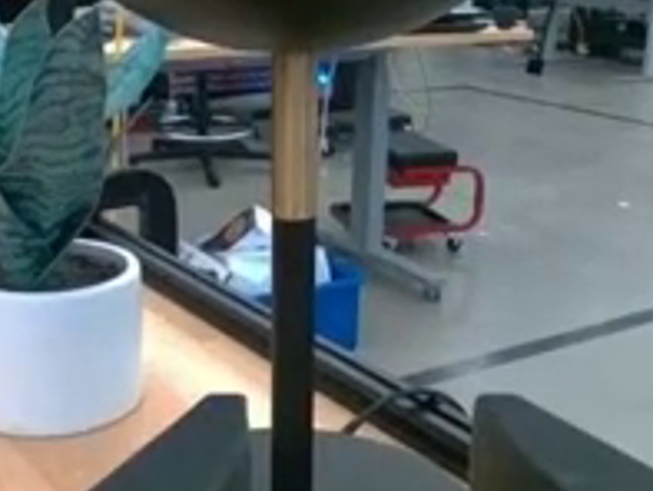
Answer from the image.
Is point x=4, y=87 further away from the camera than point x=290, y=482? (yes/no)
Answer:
yes
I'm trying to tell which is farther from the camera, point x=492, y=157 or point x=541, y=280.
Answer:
The farther one is point x=492, y=157.
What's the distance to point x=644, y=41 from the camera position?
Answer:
Looks like 20.3ft.
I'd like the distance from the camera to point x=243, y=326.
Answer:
The camera is 2.1ft from point x=243, y=326.
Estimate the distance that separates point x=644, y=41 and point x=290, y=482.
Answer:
Just about 20.3ft.
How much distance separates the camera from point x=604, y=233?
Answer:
It's roughly 12.3ft from the lens.
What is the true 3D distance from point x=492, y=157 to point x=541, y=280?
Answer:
approx 5.1ft
